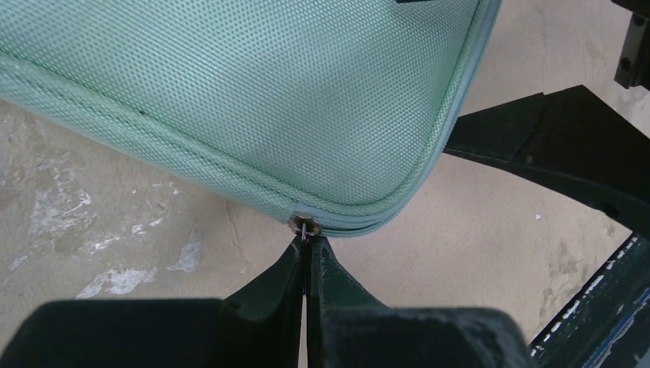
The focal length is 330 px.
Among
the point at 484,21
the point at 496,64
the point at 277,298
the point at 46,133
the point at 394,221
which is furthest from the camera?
the point at 496,64

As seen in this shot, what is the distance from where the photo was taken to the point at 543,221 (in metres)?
0.302

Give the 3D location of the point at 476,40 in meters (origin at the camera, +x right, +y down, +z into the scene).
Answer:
(0.068, -0.068, 0.151)

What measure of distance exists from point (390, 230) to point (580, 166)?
138mm

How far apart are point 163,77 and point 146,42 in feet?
0.039

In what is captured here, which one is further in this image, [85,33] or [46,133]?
[46,133]

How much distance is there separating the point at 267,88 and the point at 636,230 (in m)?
0.147

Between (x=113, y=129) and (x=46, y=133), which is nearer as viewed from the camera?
(x=113, y=129)

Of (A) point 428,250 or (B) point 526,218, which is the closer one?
(A) point 428,250

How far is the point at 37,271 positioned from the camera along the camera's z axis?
0.173 m

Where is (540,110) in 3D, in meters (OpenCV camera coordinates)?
(0.095, -0.035, 0.148)

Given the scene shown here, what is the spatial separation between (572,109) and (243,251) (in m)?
0.191

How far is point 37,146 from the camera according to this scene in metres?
0.171

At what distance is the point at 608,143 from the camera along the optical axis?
0.417ft

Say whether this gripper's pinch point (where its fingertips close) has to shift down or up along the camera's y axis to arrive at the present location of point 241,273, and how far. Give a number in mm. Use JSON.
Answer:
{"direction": "down", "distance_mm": 30}

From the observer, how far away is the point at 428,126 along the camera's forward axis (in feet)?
0.474

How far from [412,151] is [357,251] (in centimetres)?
11.5

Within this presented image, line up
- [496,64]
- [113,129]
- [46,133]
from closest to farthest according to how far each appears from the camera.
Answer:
[113,129]
[46,133]
[496,64]

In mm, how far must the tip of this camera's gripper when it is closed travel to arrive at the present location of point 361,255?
99

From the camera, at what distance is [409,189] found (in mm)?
143

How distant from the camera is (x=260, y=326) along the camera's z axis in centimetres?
4.4

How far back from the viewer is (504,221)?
28.6cm

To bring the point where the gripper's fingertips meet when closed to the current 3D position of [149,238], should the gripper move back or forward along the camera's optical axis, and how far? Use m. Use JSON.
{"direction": "forward", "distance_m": 0.043}

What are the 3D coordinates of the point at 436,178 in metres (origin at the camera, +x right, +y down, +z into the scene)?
(0.084, -0.007, 0.259)

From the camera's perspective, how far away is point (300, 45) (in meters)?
0.122

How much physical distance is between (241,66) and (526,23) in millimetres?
285

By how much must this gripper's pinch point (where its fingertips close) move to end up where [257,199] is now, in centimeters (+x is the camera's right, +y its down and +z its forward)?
(-1.9, -2.0, -2.7)
